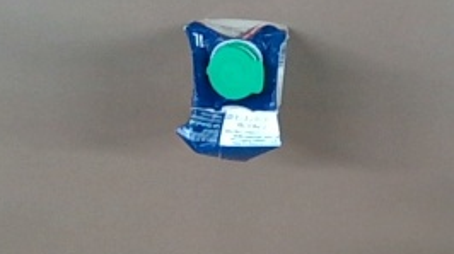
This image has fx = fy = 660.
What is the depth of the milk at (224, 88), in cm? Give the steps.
Real span ≈ 5.2 cm
Opposite edges: (193, 87), (281, 92)
Span in the image = √((281 − 193)² + (92 − 87)²) = 88 px
Depth = focal length × real span ÷ span in the image = 660 × 5.2 ÷ 88 = 39.0 cm
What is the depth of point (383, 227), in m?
0.596
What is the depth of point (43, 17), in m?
0.574
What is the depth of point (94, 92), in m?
0.583
